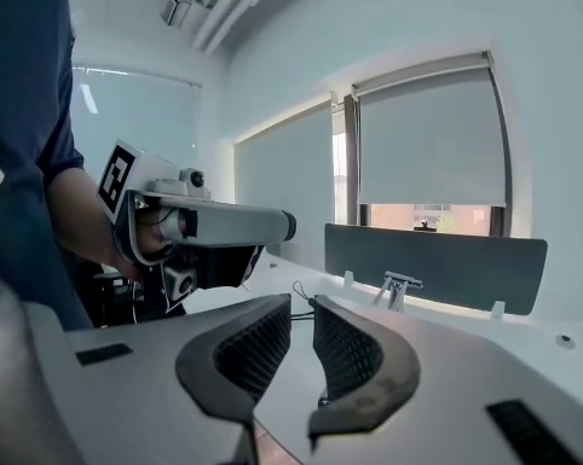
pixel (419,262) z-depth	0.542 metres.
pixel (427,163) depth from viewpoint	0.662 metres.
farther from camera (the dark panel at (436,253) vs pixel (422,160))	Pixel (422,160).
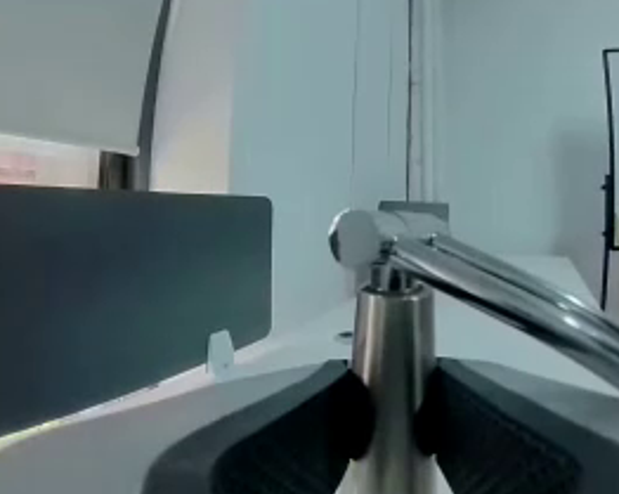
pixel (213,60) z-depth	0.632 metres.
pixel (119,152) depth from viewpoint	0.695 metres.
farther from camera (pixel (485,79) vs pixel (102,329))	Pixel (485,79).
